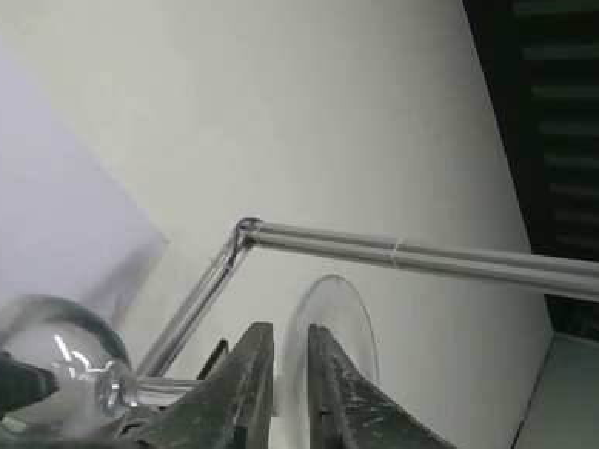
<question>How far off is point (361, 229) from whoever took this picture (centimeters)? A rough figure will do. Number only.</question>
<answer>147</answer>
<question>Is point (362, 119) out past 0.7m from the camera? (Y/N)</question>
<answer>Y</answer>
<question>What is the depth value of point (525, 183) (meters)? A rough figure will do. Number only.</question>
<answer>2.13</answer>
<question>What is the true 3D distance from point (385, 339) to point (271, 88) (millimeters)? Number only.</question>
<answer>750</answer>
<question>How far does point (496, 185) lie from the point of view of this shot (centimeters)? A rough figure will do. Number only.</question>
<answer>204</answer>
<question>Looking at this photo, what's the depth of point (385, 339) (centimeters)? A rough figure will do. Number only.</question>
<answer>159</answer>
